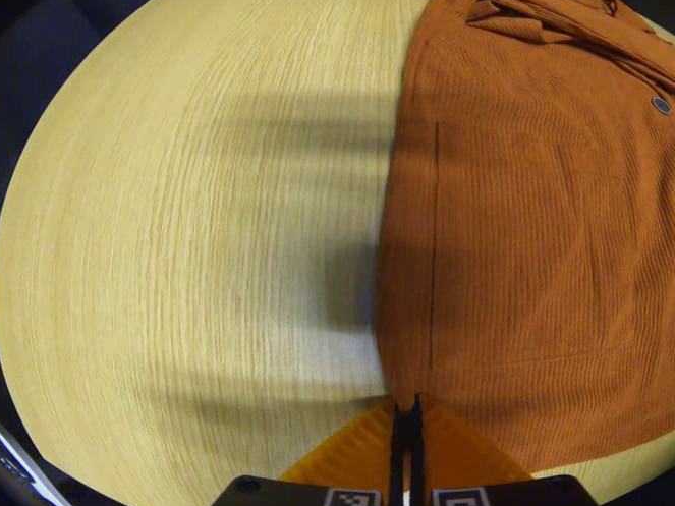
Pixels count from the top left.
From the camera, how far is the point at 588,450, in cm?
11.8 cm

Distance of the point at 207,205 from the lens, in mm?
172 mm

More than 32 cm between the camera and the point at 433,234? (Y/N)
N

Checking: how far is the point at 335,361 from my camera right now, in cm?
14.8 cm

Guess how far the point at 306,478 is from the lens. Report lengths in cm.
7.6 cm

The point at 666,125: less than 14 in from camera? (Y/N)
Y

